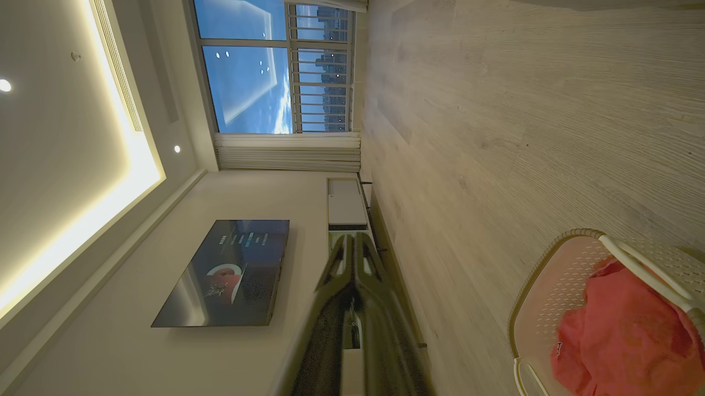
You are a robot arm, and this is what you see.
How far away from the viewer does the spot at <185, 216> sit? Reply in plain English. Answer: Seen from the camera, the spot at <185, 216> lies at a depth of 3.060 m.
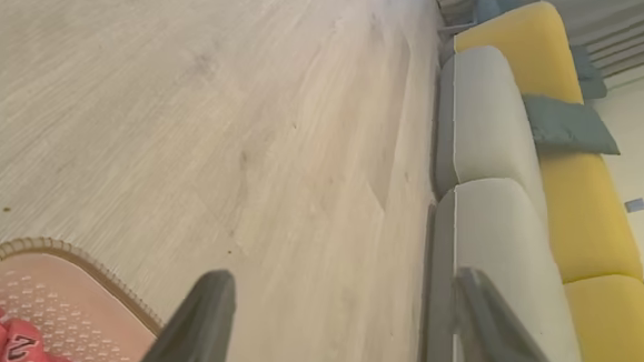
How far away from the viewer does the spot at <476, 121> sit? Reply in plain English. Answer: Seen from the camera, the spot at <476, 121> lies at a depth of 2.312 m.
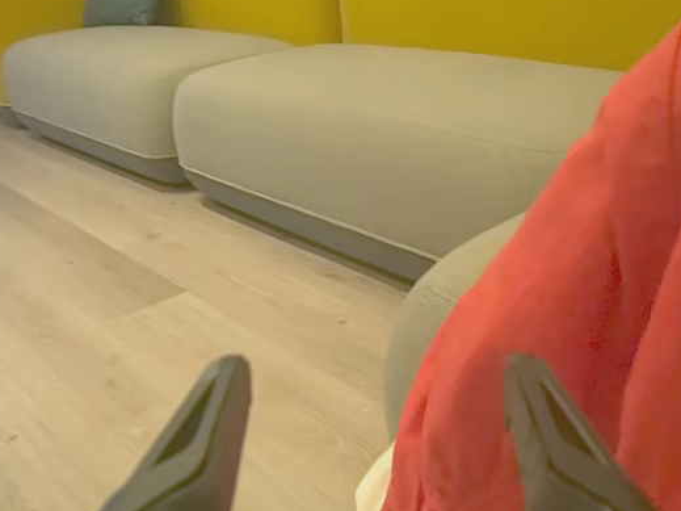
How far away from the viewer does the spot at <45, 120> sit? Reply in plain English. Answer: Seen from the camera, the spot at <45, 120> lies at a depth of 2.463 m.
